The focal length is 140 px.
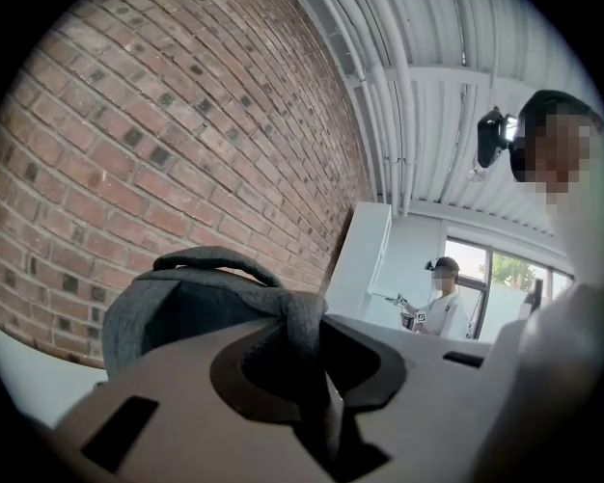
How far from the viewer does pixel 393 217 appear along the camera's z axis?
2.067 m

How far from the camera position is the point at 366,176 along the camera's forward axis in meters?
1.411

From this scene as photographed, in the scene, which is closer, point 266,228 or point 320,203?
point 266,228

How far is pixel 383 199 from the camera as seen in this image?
178.2cm

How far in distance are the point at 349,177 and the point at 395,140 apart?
57.3 cm

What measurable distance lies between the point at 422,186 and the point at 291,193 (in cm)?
215.9

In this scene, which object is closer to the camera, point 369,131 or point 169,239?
point 169,239

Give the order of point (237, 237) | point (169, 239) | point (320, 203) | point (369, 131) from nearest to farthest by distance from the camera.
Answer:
point (169, 239)
point (237, 237)
point (320, 203)
point (369, 131)

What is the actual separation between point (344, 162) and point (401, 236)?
1.650m

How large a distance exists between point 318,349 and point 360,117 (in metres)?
1.520

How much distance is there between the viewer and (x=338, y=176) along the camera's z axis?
2.928 feet

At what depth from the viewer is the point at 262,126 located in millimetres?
407

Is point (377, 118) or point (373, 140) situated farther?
point (373, 140)

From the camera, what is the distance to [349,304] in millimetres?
870

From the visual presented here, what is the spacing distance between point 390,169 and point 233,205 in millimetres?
1587

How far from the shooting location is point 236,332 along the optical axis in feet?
0.227

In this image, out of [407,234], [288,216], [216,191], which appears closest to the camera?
[216,191]

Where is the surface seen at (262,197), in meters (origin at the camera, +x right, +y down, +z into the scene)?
(-0.135, -0.154, 0.485)

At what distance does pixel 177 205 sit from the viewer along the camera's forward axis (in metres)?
0.284

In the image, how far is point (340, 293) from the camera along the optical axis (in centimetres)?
92.6

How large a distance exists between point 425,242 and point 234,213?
2436 mm

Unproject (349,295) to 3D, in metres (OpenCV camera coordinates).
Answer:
(0.311, 0.353, 0.891)

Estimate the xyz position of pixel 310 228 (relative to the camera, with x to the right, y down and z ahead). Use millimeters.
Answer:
(43, -66, 758)
